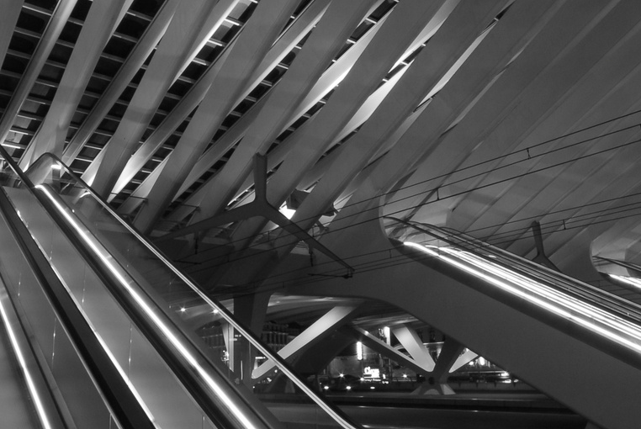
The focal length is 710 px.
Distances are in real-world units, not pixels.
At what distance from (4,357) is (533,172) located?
1202 centimetres

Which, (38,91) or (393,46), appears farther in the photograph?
(38,91)

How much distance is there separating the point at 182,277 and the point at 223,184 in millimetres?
8599

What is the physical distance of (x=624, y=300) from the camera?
13331mm

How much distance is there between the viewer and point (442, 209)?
16.2m

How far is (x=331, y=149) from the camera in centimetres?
1909

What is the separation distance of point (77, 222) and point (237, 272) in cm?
989

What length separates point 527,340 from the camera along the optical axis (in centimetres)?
1225

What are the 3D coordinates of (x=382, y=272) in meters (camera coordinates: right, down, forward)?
(1.34, 1.26, 16.00)

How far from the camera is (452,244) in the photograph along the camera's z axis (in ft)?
48.7

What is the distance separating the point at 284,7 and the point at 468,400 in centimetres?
1150

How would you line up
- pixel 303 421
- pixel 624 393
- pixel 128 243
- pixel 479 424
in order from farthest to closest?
pixel 479 424
pixel 624 393
pixel 128 243
pixel 303 421

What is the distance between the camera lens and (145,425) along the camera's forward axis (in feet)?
16.4

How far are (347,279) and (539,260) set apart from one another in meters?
4.40

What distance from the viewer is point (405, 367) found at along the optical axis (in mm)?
39889

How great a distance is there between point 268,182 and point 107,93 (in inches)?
160

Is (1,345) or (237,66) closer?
(1,345)

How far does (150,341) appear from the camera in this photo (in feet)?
18.9

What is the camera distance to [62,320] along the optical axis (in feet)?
17.3

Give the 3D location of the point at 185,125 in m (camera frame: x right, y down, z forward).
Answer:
(-3.65, -2.39, 18.76)

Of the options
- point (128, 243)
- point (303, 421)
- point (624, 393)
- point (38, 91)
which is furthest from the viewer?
point (38, 91)

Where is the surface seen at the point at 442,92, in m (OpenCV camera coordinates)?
(2.09, -2.12, 12.36)
